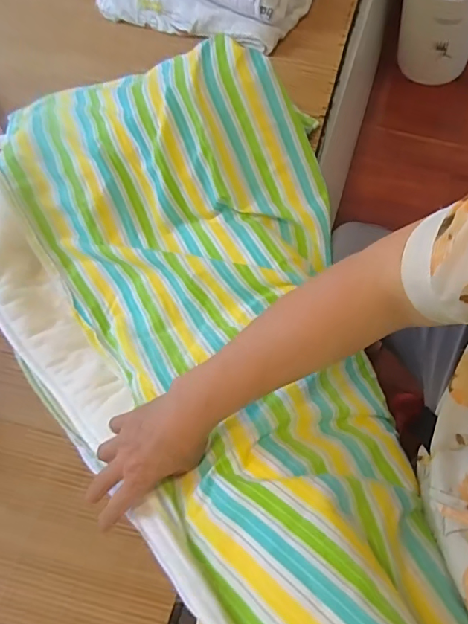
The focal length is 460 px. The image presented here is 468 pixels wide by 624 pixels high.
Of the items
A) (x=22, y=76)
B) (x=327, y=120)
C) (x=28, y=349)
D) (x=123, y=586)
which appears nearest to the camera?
(x=123, y=586)

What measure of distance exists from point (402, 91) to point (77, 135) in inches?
35.95

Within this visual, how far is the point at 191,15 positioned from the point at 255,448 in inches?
30.44

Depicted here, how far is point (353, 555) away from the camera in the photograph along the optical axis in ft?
1.05

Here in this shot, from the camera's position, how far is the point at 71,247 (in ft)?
2.35

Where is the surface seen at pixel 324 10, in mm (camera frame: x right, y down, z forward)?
(179, -542, 842)

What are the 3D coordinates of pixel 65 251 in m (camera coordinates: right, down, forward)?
(-0.226, -0.082, 0.727)

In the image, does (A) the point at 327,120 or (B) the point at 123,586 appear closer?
(B) the point at 123,586

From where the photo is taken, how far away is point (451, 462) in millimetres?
361

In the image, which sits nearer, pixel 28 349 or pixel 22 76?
pixel 28 349

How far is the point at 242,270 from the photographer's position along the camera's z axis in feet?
2.01

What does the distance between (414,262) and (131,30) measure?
0.84m

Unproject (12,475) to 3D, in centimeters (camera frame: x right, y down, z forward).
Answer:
(-27.9, 22.1, 67.3)

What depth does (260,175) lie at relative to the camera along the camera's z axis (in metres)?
0.67

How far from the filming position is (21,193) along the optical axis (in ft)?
2.40

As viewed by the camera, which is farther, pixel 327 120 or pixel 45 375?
pixel 327 120

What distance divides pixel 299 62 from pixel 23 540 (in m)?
0.83

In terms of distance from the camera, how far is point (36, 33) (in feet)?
3.15

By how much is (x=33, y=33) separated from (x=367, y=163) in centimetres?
75.9

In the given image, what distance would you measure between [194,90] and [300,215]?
0.22 meters

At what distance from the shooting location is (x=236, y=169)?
669mm

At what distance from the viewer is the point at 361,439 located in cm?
46.0

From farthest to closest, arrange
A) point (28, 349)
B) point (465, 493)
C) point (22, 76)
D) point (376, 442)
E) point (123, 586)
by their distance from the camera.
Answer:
point (22, 76) > point (28, 349) > point (123, 586) > point (376, 442) > point (465, 493)
